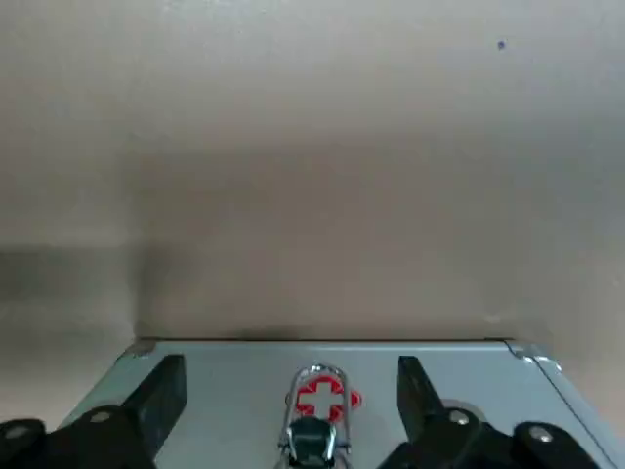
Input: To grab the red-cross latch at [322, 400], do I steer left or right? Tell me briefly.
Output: My answer: right.
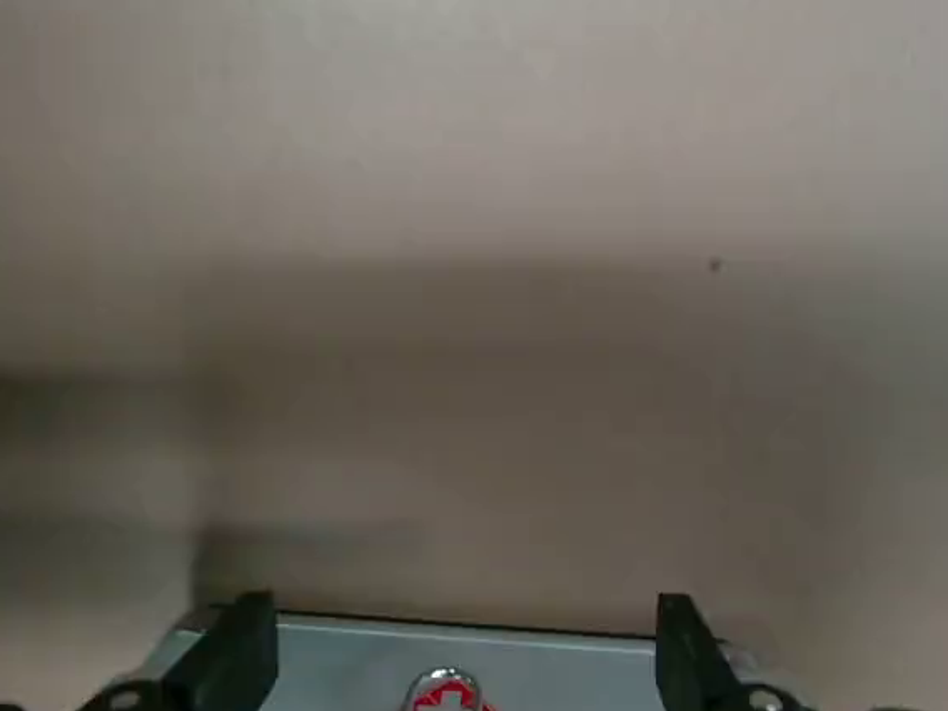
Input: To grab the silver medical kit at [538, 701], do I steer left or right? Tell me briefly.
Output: My answer: right.
